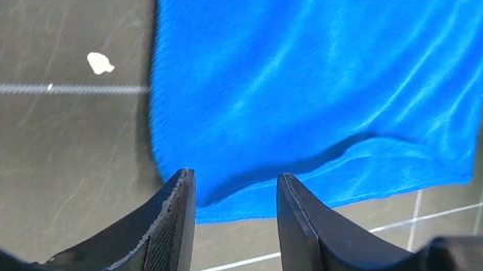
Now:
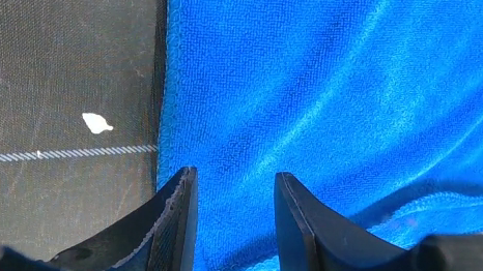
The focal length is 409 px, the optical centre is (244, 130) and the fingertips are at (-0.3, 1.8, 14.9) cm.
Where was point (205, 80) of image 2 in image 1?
[189, 28]
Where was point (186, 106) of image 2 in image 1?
[174, 49]
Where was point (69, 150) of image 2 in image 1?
[76, 86]
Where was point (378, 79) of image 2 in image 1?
[323, 39]
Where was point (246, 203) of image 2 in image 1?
[224, 142]
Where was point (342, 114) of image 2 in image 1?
[297, 67]
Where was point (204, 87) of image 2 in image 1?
[188, 34]
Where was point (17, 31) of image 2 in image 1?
out of view
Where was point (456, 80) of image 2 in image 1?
[382, 47]
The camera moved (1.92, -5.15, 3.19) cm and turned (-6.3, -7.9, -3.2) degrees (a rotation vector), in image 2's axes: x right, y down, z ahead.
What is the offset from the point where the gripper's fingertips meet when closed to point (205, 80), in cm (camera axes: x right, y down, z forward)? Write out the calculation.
Same point in image 1: (189, 28)
Lens distortion: small
With the camera's turn undone = (189, 28) rotated by (6.3, 7.9, 3.2) degrees = (252, -22)
Disparity in y = -22 - 80 = -102 px
Pixels from centre = -22 - 130 = -152 px
Depth = (focal length * move down - pixels from centre * move ahead) / disparity = (409 * (-5.15) - (-152) * 3.19) / (-102) = (-2106.35 - (-484.88)) / (-102) = -1621.47 / (-102) = 15.9 cm
Right of the camera = (x - centre x) * depth / focal length = (205 - 244) * 15.9 / 409 = -1.5 cm
Down from the camera = (y - centre y) * depth / focal length = (80 - 130) * 15.9 / 409 = -1.9 cm
From the fingertips = (right, down, depth) - fingertips = (-1.5, -1.9, 15.9) - (-0.3, 1.8, 14.9) = (-1.2, -3.7, 1.0) cm
Between the fingers? no
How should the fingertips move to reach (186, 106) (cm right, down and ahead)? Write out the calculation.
Same point in image 1: (174, 49)
Lens distortion: small
With the camera's turn undone = (174, 49) rotated by (6.3, 7.9, 3.2) degrees = (236, 0)
Disparity in y = 0 - 106 = -106 px
Pixels from centre = 0 - 130 = -130 px
Depth = (focal length * move down - pixels from centre * move ahead) / disparity = (409 * (-5.15) - (-130) * 3.19) / (-106) = (-2106.35 - (-414.7)) / (-106) = -1691.65 / (-106) = 16.0 cm
Right of the camera = (x - centre x) * depth / focal length = (186 - 244) * 16.0 / 409 = -2.3 cm
Down from the camera = (y - centre y) * depth / focal length = (106 - 130) * 16.0 / 409 = -0.9 cm
From the fingertips = (right, down, depth) - fingertips = (-2.3, -0.9, 16.0) - (-0.3, 1.8, 14.9) = (-2.0, -2.7, 1.1) cm
Between the fingers? no
